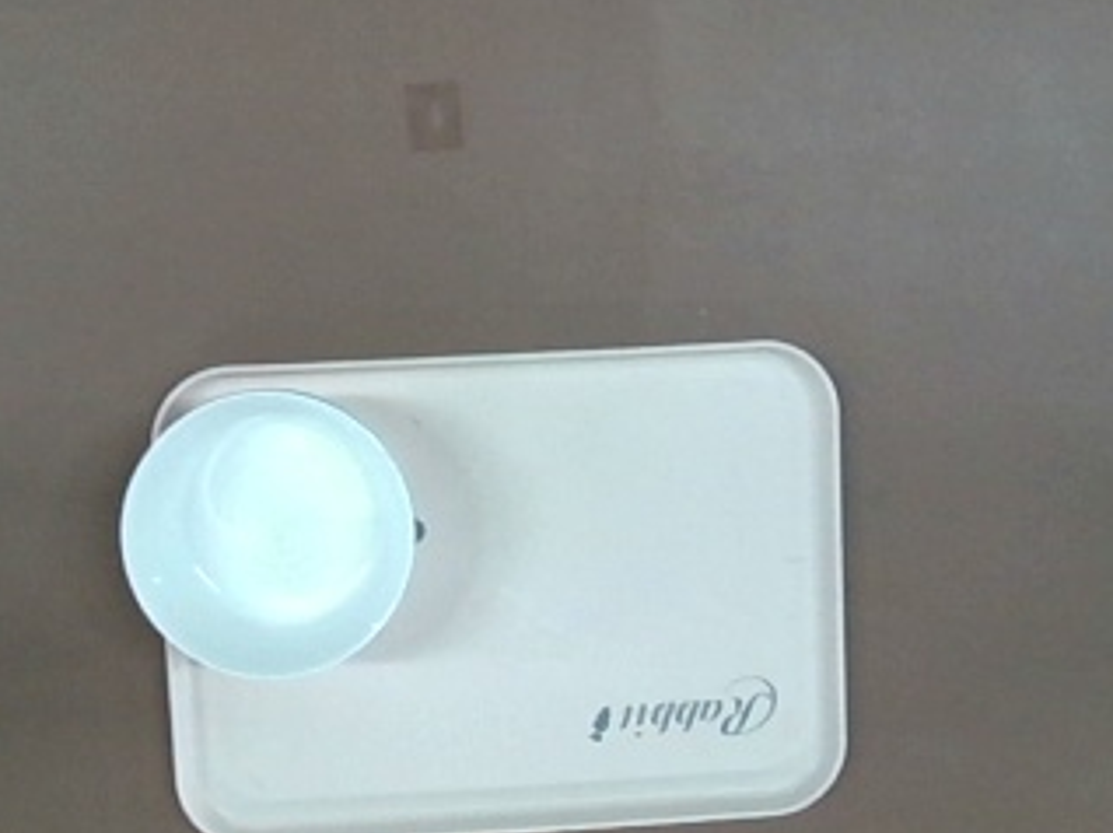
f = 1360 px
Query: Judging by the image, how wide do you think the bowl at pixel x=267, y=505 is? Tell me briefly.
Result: 0.121 meters or so.
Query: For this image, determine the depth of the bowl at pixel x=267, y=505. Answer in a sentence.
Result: That's 0.590 meters.
